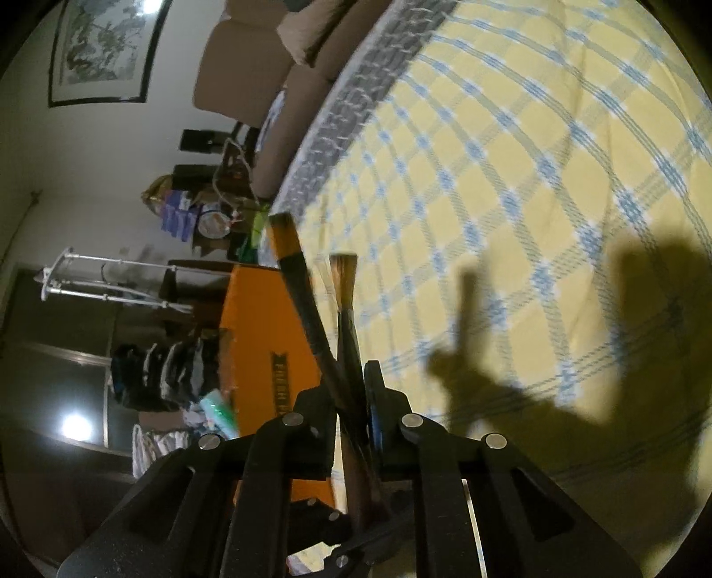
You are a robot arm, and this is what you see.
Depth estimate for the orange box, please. 274 mm
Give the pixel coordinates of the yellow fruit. yellow fruit not found
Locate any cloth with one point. <512, 187>
